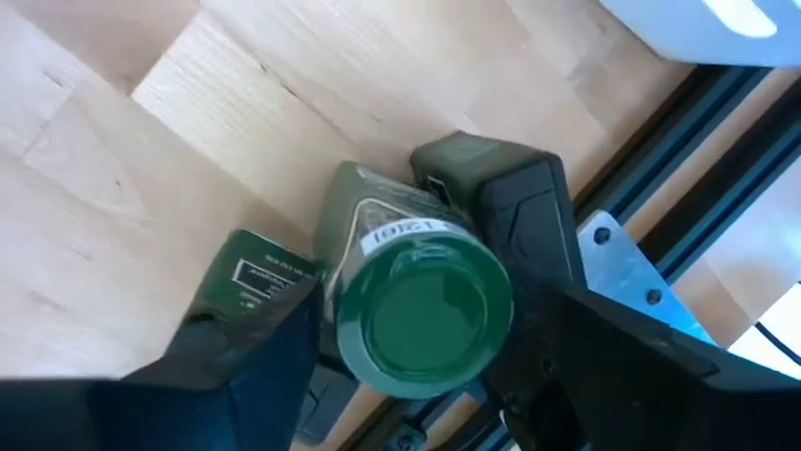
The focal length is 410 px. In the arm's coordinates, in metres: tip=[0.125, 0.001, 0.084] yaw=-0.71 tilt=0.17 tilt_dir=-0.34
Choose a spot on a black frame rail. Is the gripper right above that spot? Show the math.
Black frame rail: pixel (682, 219)
Where the gripper would land: (438, 291)
Gap right in the picture: about 0.163 m
Gap up in the picture: about -0.014 m (measured parallel to the ground, though from here the point appears above the landing spot)
Picture right, in the arm's axes = (cos(yaw), sin(yaw)) = (cos(-0.71), sin(-0.71)) = (0.758, -0.652)
Picture up, in the arm's axes = (-sin(yaw), cos(yaw)) = (0.652, 0.758)
Move = gap right * picture right + gap up * picture up = 0.163 * (0.758, -0.652) + (-0.014) * (0.652, 0.758) = (0.114, -0.117) m
New position = tip + move = (0.125, 0.001) + (0.114, -0.117) = (0.239, -0.116) m
Distance to move = sqrt(0.114^2 + (-0.117)^2) = 0.163 m
Lined up (within 0.02 m)? 0.163 >= 0.02, so no
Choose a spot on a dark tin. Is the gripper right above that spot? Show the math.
Dark tin: pixel (257, 276)
Where the gripper would land: (438, 291)
Gap right in the picture: about -0.057 m
Gap up in the picture: about -0.018 m (measured parallel to the ground, though from here the point appears above the landing spot)
Picture right, in the arm's axes = (cos(yaw), sin(yaw)) = (cos(-0.71), sin(-0.71)) = (0.758, -0.652)
Picture up, in the arm's axes = (-sin(yaw), cos(yaw)) = (0.652, 0.758)
Move = gap right * picture right + gap up * picture up = -0.057 * (0.758, -0.652) + (-0.018) * (0.652, 0.758) = (-0.055, 0.024) m
New position = tip + move = (0.125, 0.001) + (-0.055, 0.024) = (0.070, 0.025) m
Distance to move = sqrt((-0.055)^2 + 0.024^2) = 0.060 m
Lined up (within 0.02 m)? 0.060 >= 0.02, so no
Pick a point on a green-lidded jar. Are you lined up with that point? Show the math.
Green-lidded jar: pixel (426, 312)
Where the gripper would land: (438, 291)
Gap right in the picture: about -0.006 m
Gap up in the picture: about 0.003 m
Picture right, in the arm's axes = (cos(yaw), sin(yaw)) = (cos(-0.71), sin(-0.71)) = (0.758, -0.652)
Picture up, in the arm's axes = (-sin(yaw), cos(yaw)) = (0.652, 0.758)
Move = gap right * picture right + gap up * picture up = -0.006 * (0.758, -0.652) + 0.003 * (0.652, 0.758) = (-0.003, 0.006) m
New position = tip + move = (0.125, 0.001) + (-0.003, 0.006) = (0.122, 0.007) m
Distance to move = sqrt((-0.003)^2 + 0.006^2) = 0.007 m
Lined up (within 0.02 m)? 0.007 < 0.02, so yes
